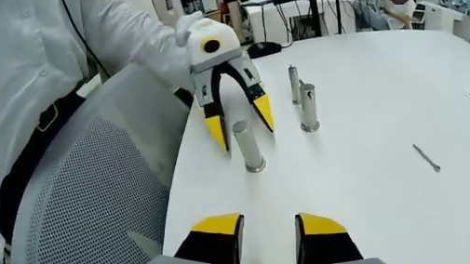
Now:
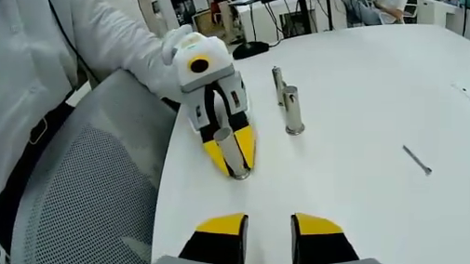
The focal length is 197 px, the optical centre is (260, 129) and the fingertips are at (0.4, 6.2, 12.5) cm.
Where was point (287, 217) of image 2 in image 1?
[291, 216]
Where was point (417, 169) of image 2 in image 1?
[426, 168]
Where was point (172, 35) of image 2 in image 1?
[185, 21]
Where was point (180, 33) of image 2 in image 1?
[192, 19]
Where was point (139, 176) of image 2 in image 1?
[148, 170]
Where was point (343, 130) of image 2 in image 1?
[356, 129]
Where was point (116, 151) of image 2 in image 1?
[126, 145]
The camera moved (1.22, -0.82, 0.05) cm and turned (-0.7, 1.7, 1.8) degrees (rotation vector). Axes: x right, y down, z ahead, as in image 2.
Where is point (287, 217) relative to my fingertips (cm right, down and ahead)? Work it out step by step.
Same point in image 1: (291, 216)
Lens distortion: too large to triangulate
Depth by eye: about 17.9 cm
Right of the camera: about 2.7 cm
Down from the camera: about 8.6 cm
From the fingertips = (right, down, depth) - fingertips = (2.7, 8.6, 17.9) - (0.4, 6.2, 12.5) = (2.3, 2.4, 5.4) cm
Is that point where the fingertips would close? no
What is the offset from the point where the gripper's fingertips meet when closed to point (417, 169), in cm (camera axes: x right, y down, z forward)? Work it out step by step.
Same point in image 1: (426, 168)
Lens distortion: too large to triangulate
Depth by eye: about 17.0 cm
Right of the camera: about 18.2 cm
Down from the camera: about 4.6 cm
From the fingertips = (right, down, depth) - fingertips = (18.2, 4.6, 17.0) - (0.4, 6.2, 12.5) = (17.8, -1.6, 4.5) cm
Is that point where the fingertips would close? no
